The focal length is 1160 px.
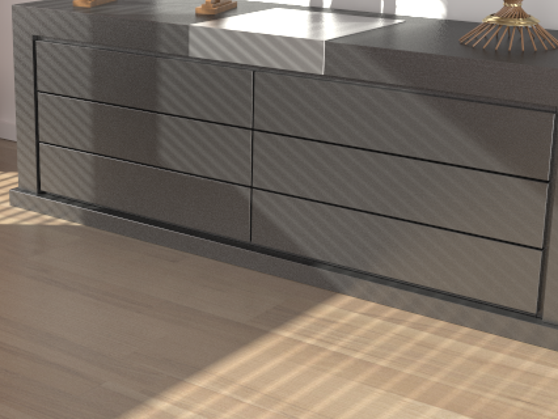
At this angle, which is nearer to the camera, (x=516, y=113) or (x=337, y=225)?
(x=516, y=113)

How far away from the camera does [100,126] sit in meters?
3.20

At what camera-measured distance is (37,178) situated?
11.1 feet

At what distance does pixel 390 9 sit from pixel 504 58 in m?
0.75

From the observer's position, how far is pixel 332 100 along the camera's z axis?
276 cm

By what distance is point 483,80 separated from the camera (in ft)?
8.33

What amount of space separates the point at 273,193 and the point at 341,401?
75 centimetres

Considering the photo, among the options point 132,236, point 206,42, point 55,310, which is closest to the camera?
point 55,310

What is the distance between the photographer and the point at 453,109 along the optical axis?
8.52 ft

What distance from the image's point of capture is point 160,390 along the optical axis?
2.32 m

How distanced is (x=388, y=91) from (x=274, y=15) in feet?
1.90

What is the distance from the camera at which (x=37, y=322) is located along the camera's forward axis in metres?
2.62

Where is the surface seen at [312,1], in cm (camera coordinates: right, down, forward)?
(10, -60, 338)

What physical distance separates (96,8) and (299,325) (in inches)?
45.0

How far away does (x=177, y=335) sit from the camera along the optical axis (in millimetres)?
2580

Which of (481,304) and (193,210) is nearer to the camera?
(481,304)

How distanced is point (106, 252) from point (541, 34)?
4.03 feet

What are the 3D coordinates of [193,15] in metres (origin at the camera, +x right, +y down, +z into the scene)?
(-0.23, -0.53, 3.12)

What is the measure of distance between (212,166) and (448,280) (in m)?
0.69

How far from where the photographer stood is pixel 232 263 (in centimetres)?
302

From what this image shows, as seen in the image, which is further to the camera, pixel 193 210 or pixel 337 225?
pixel 193 210

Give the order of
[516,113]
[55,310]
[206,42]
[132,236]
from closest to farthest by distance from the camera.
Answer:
[516,113] < [55,310] < [206,42] < [132,236]

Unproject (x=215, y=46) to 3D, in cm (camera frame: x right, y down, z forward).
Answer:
(-16, -41, 291)
